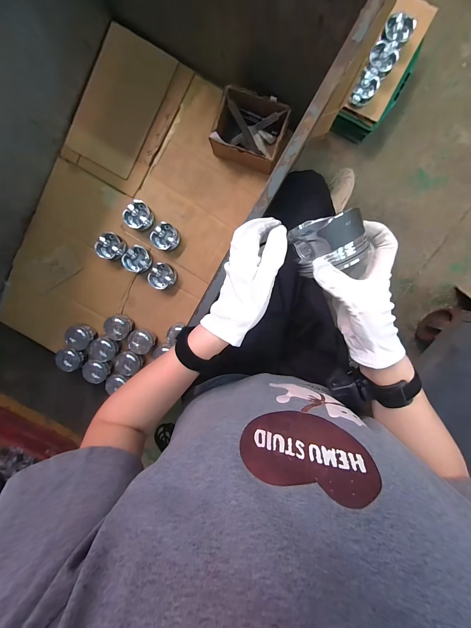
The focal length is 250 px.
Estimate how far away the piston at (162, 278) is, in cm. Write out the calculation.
Edges: (146, 276), (177, 276)
True size ≈ 10.4 cm
Apparent size = 177 − 146 = 31 px
Depth = focal length × true size / apparent size = 250 × 10.4 / 31 = 83.9 cm
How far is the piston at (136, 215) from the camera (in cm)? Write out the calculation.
Edges: (126, 206), (150, 228)
True size ≈ 10.6 cm
Apparent size = √((150 − 126)² + (228 − 206)²) = 33 px
Depth = focal length × true size / apparent size = 250 × 10.6 / 33 = 80.3 cm
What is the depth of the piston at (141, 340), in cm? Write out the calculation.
Edges: (127, 342), (155, 342)
True size ≈ 10.0 cm
Apparent size = 155 − 127 = 28 px
Depth = focal length × true size / apparent size = 250 × 10.0 / 28 = 89.3 cm
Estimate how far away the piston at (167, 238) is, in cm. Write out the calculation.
Edges: (154, 227), (177, 247)
True size ≈ 10.2 cm
Apparent size = √((177 − 154)² + (247 − 227)²) = 30 px
Depth = focal length × true size / apparent size = 250 × 10.2 / 30 = 85.0 cm
